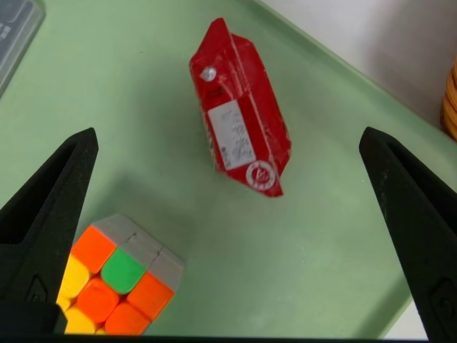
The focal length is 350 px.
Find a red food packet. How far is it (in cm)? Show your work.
Position in the image: (248, 134)
Opposite edges: (217, 19), (263, 193)
Size in pixels = sqrt((263 - 217)^2 + (193 - 19)^2) = 180 px
Actual size: about 7.6 cm
Distance from the camera = focal length * actual size / size in pixels = 350 * 7.6 / 180 = 14.8 cm
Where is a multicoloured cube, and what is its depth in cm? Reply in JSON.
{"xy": [123, 270], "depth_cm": 16.9}
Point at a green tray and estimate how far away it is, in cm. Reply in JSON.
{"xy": [293, 274], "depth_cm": 21.8}
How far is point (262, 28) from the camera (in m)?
0.233
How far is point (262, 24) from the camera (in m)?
0.233
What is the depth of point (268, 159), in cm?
13.4
